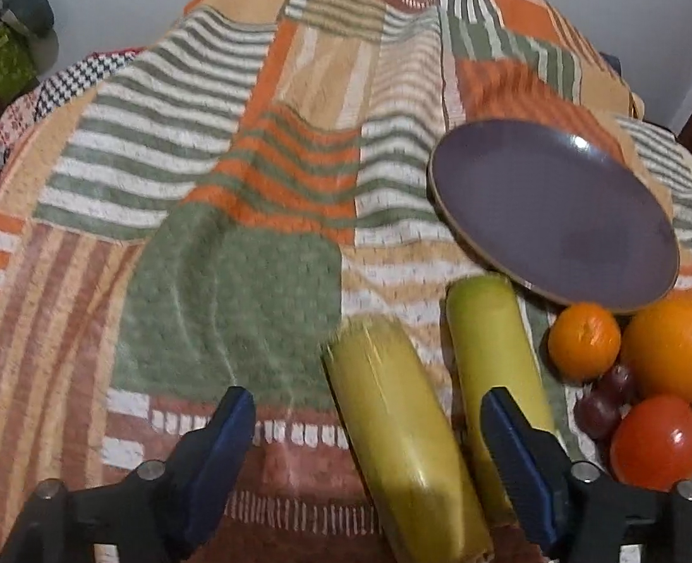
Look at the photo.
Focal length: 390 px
Query: Quick one: depth of the spot at pixel (95, 216)?
1) 210 millimeters 2) 125 millimeters
Result: 1) 210 millimeters
Query: please estimate depth for the spot at pixel (352, 383)
1) 63 millimeters 2) 141 millimeters 3) 94 millimeters 4) 211 millimeters
Result: 2) 141 millimeters
Query: Would the spot at pixel (165, 362) be farther from the viewpoint than the spot at pixel (225, 550)?
1) No 2) Yes
Result: 2) Yes
Query: Need depth of the spot at pixel (212, 80) from the camera.
1) 294 millimeters 2) 626 millimeters
Result: 1) 294 millimeters
